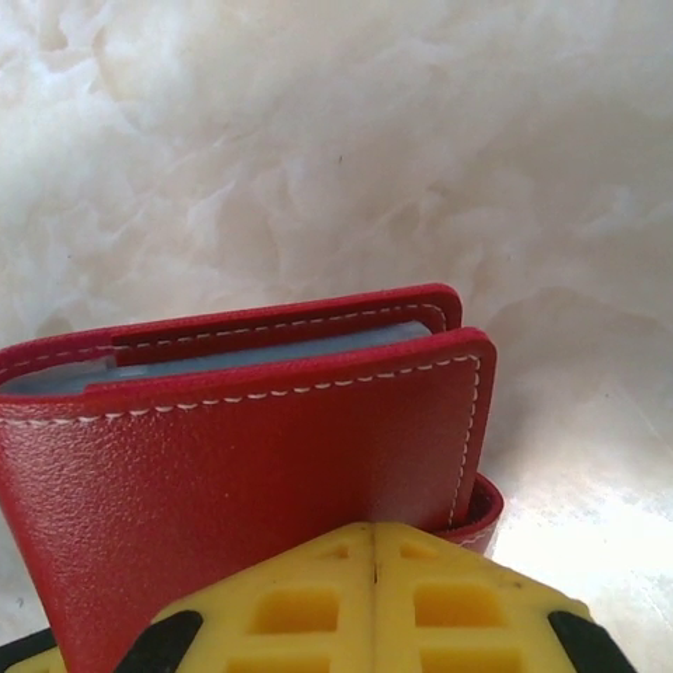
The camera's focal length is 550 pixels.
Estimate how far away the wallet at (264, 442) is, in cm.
8.1
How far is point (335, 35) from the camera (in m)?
0.13
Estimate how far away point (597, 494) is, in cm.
12.3
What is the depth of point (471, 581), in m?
0.07
